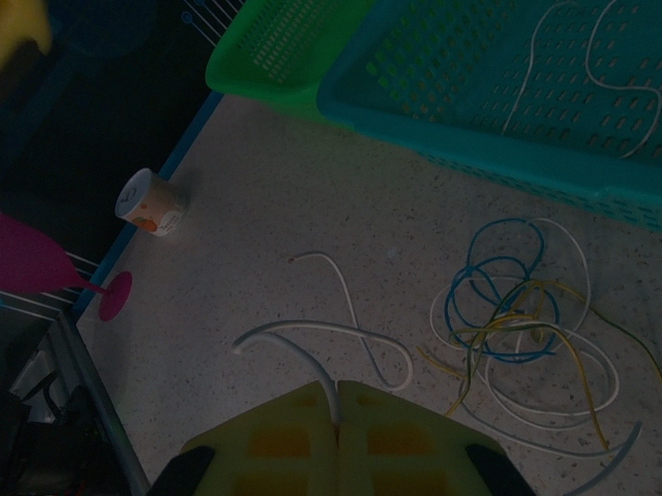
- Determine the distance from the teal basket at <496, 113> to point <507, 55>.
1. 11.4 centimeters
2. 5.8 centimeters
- 2. 5.8 centimeters
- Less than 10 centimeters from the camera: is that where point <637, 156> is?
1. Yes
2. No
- 2. No
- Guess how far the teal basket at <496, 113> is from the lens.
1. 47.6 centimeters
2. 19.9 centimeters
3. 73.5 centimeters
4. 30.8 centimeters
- 4. 30.8 centimeters
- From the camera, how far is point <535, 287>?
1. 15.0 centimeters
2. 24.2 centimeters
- 2. 24.2 centimeters
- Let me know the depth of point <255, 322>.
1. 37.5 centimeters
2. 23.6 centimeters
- 1. 37.5 centimeters
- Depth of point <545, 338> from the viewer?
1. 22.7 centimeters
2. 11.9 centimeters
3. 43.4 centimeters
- 1. 22.7 centimeters
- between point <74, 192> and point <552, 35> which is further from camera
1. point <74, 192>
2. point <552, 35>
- 1. point <74, 192>
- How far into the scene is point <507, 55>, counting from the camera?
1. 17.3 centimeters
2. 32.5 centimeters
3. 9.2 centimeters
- 2. 32.5 centimeters
